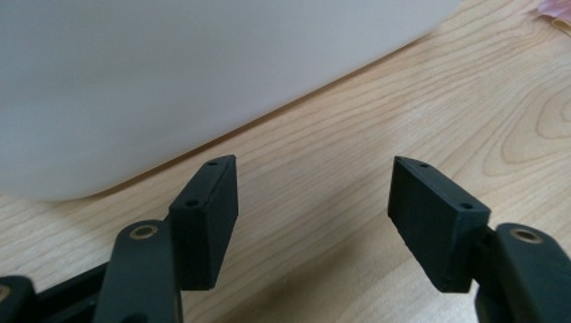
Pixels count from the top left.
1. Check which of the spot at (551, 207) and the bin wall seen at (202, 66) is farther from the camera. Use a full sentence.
Of the spot at (551, 207) and the bin wall seen at (202, 66), the one sitting further away is the spot at (551, 207).
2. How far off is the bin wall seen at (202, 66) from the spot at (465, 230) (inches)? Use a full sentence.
The straight-line distance between the spot at (465, 230) and the bin wall seen at (202, 66) is 3.3 inches.
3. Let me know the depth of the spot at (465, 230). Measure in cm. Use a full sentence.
Along the camera's viewing axis, the spot at (465, 230) is 6.9 centimetres out.
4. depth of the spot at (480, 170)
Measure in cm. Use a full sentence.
The spot at (480, 170) lies at roughly 13.8 centimetres from the camera.
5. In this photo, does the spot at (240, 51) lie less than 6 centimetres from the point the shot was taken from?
no
